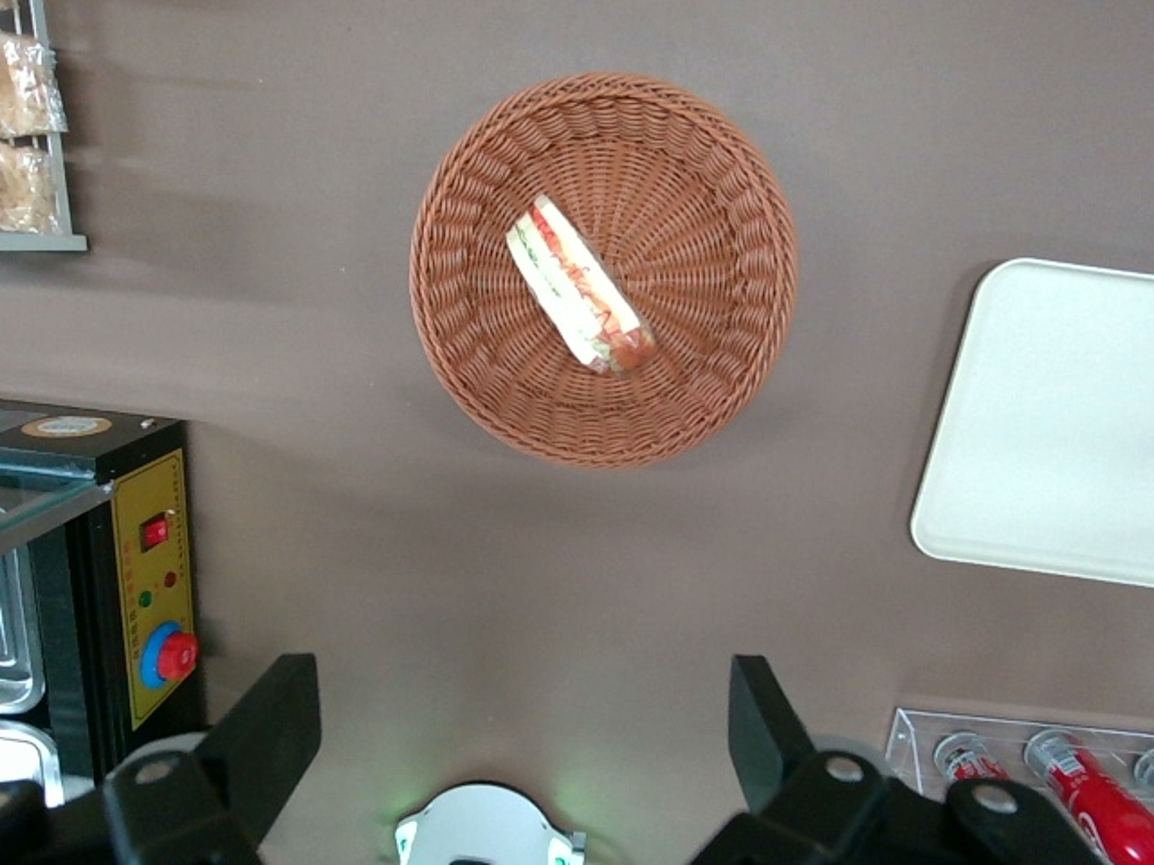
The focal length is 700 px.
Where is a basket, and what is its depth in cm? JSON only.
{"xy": [722, 181], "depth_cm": 52.8}
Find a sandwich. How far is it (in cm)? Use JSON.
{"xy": [577, 289], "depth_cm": 48.8}
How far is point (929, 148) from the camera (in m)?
0.540
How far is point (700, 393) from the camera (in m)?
0.572
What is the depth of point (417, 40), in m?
0.535
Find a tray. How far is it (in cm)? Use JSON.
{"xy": [1055, 422], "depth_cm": 59.5}
